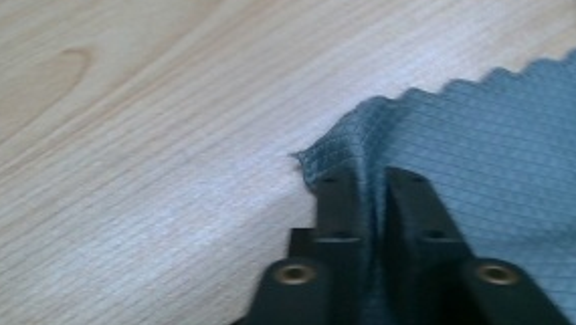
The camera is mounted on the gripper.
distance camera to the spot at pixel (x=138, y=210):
11.8 cm
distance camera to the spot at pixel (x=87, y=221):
11.8 cm
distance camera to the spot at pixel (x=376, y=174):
10.2 cm
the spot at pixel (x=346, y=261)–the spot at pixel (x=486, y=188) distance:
4.2 cm
